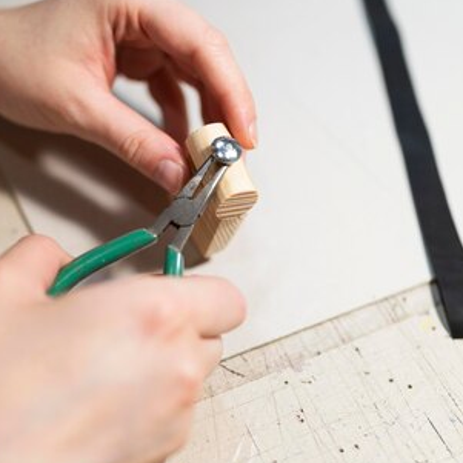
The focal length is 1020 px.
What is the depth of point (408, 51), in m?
0.444
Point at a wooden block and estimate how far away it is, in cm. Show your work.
Position in the image: (223, 197)
Edge pixels: (216, 122), (223, 246)
Apparent size = √((223 - 216)² + (246 - 122)²) = 124 px
Physical size ≈ 4.2 cm
Distance from the camera = focal length × physical size / apparent size = 1020 × 4.2 / 124 = 34.5 cm
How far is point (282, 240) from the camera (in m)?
0.387
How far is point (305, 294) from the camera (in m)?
0.373
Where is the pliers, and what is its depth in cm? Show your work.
Position in the image: (163, 222)
Edge pixels: (48, 294), (240, 156)
Apparent size = √((240 - 48)² + (294 - 156)²) = 236 px
Physical size ≈ 7.8 cm
Distance from the camera = focal length × physical size / apparent size = 1020 × 7.8 / 236 = 33.7 cm
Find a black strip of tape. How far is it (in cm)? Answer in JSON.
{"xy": [425, 177], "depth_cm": 40.2}
